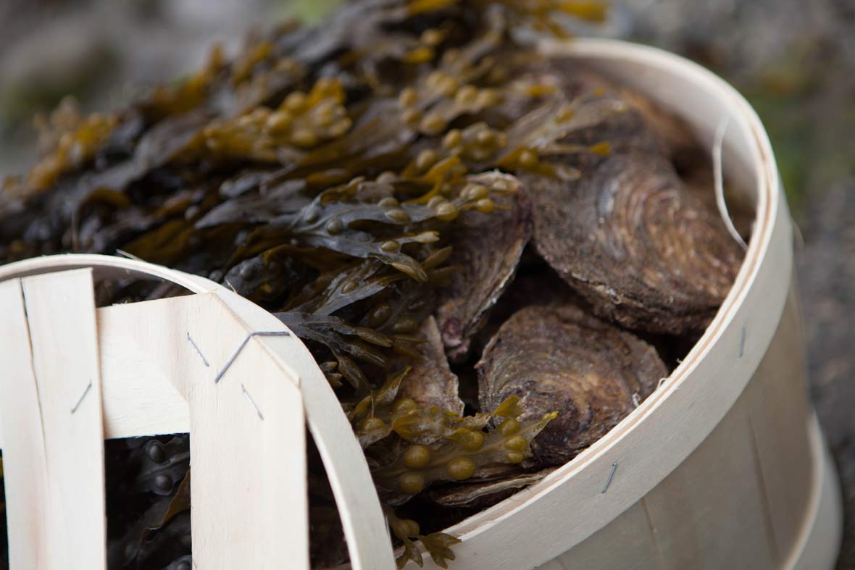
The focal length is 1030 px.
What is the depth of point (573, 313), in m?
0.377
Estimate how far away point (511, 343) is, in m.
0.360
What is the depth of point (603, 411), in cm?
34.2
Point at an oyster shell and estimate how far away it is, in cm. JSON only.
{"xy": [636, 243], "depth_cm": 37.6}
